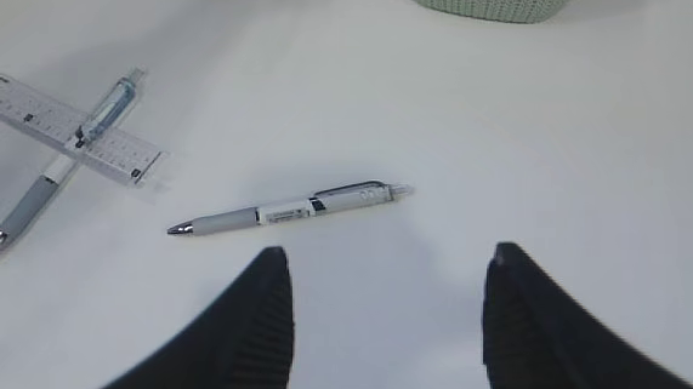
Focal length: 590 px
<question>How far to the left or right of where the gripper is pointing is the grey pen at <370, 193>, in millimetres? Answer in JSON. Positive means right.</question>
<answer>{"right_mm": -5}</answer>
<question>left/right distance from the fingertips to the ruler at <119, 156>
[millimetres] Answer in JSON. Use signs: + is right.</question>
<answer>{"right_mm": -169}</answer>
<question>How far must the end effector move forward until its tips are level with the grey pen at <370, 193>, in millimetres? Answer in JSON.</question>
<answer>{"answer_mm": 223}</answer>
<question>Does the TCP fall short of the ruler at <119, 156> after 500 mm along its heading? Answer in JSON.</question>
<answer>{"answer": false}</answer>
